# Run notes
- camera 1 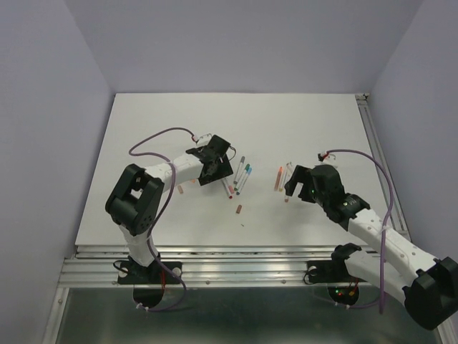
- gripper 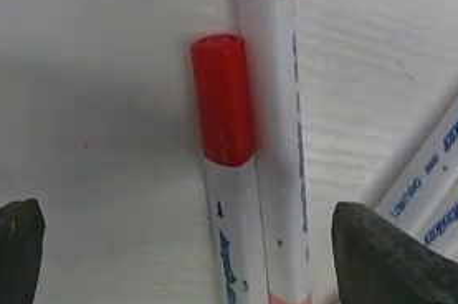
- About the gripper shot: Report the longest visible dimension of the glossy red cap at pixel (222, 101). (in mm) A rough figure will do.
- 32 millimeters.
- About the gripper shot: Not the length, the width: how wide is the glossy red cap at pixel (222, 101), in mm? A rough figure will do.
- 13 millimeters.
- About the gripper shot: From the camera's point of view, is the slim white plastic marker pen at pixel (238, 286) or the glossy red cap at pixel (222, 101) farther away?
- The slim white plastic marker pen.
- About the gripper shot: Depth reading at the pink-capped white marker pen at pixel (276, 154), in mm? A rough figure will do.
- 165 millimeters.
